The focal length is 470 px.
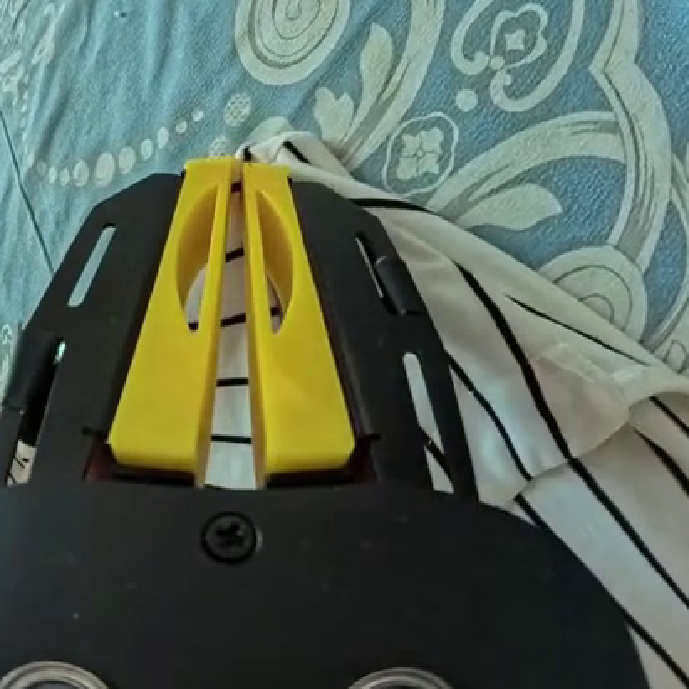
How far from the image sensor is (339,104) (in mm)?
219

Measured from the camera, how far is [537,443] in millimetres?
201

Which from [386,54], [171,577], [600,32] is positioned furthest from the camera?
[386,54]

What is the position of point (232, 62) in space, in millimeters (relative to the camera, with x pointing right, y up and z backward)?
(-63, 166, -238)

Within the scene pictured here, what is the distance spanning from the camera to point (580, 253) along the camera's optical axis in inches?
7.55

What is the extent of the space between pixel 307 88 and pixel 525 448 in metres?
0.206

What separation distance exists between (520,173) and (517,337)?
0.230ft

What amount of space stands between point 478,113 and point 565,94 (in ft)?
0.135

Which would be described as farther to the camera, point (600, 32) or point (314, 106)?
point (314, 106)

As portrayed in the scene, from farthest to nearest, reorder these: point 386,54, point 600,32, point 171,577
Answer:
point 386,54
point 600,32
point 171,577

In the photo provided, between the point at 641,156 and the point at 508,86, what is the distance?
6.7cm

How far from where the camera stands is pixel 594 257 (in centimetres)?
19.0

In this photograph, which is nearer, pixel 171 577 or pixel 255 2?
pixel 171 577

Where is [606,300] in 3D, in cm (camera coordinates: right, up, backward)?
(11.2, 1.1, -19.1)

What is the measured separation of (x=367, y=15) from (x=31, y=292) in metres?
0.355

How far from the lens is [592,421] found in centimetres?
18.7

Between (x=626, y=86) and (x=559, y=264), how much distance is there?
8.2 centimetres

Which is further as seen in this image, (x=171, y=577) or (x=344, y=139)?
(x=344, y=139)

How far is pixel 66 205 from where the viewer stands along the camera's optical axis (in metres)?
0.316

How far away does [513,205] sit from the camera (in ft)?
0.652

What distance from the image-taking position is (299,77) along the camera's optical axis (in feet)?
0.736

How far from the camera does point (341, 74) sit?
215mm

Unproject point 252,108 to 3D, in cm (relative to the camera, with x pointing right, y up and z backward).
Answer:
(-5.0, 13.3, -23.9)
